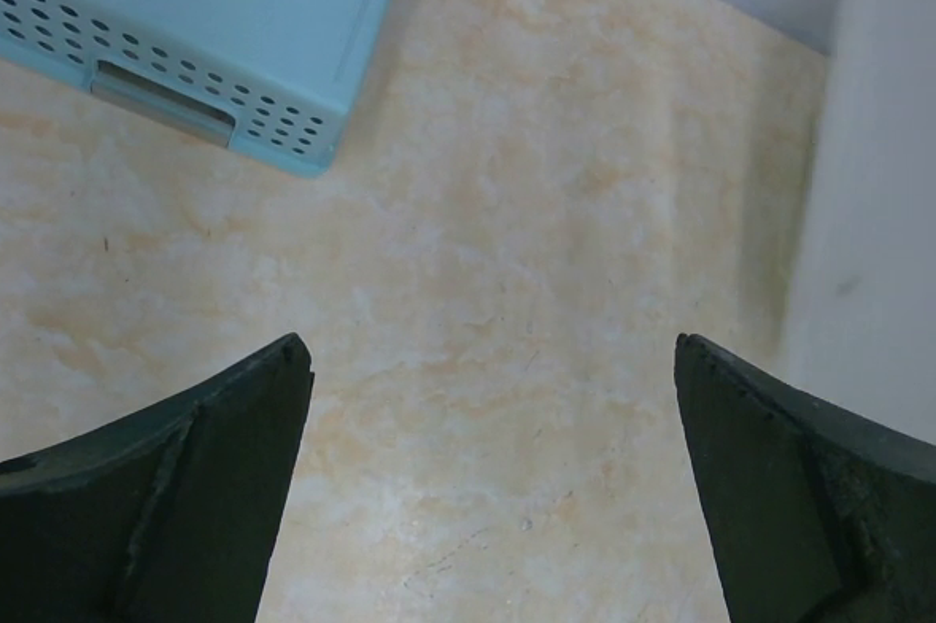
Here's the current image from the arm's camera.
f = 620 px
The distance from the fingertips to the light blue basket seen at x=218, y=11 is 27.8 centimeters.
